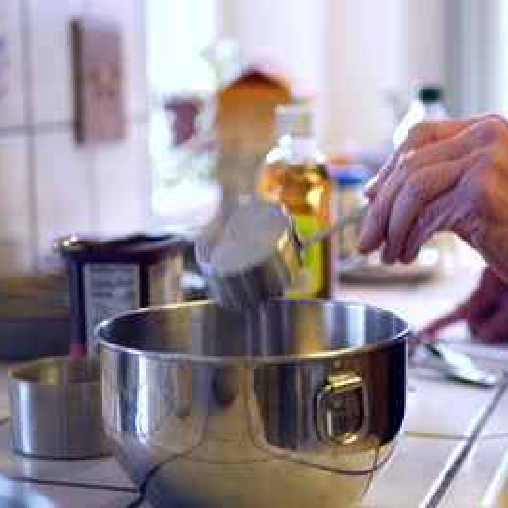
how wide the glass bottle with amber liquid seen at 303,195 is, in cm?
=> 6.9cm
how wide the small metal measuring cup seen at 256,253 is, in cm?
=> 7.3cm
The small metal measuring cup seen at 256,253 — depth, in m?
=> 1.379m
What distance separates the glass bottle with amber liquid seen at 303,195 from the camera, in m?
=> 1.865m
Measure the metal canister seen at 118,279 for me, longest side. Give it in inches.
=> 4.3in
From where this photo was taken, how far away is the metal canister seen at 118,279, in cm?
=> 157.0cm
